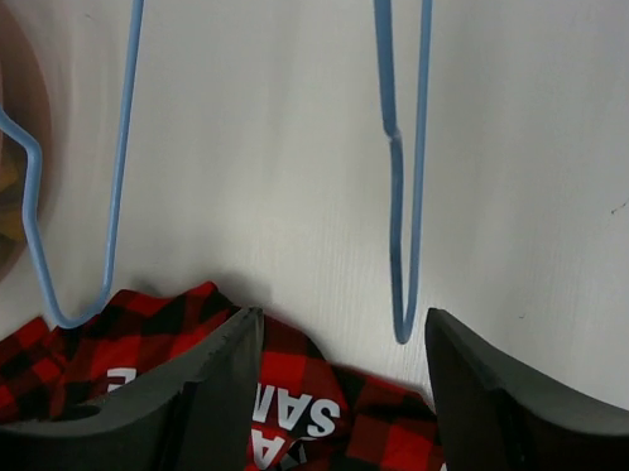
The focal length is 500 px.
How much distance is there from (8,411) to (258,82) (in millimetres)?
461

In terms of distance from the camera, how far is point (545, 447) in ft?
0.192

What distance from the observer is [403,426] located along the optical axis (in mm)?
434

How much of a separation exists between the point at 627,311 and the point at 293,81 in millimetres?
369

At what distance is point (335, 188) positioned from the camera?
18.51 inches

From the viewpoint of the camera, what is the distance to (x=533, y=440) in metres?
0.063

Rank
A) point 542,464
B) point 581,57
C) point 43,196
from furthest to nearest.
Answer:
point 43,196 → point 581,57 → point 542,464

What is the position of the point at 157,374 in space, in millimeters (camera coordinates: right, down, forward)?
(-30, 27, 96)

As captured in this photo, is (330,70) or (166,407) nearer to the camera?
(166,407)

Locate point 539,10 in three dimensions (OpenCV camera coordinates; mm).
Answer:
(193, -193, 415)

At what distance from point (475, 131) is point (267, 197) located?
0.204 m

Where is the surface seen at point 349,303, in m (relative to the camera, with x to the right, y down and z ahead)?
(0.034, 0.066, 0.477)

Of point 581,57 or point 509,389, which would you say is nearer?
point 509,389

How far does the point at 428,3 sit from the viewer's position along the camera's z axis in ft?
1.414

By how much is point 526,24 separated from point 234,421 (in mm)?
429

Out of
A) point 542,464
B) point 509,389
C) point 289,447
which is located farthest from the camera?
point 289,447

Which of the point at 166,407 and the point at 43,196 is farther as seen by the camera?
the point at 43,196

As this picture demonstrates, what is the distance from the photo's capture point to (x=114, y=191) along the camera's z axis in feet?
1.719

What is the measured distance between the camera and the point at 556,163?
422mm

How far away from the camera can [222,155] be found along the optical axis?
493 millimetres

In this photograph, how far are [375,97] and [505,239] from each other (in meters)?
0.175

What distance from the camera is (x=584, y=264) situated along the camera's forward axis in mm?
425

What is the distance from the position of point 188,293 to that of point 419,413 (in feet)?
0.797
